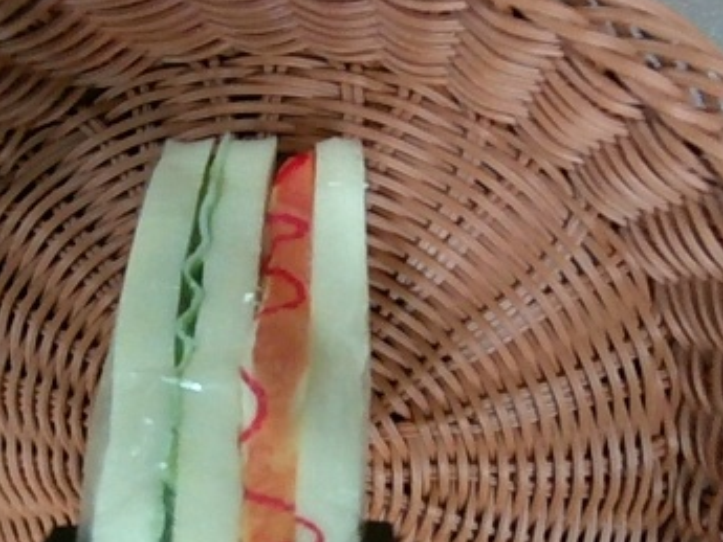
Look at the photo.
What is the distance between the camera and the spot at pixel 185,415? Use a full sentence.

From where the picture was taken, the spot at pixel 185,415 is about 15 cm away.

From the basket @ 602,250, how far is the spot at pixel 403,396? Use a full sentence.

Taking depth into account, the basket @ 602,250 and the spot at pixel 403,396 are 7 cm apart.

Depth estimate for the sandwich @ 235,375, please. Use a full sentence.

The range from the camera to the sandwich @ 235,375 is 15 cm.

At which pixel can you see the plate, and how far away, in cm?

I don't see any plate in this image.

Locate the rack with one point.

I don't see a rack.

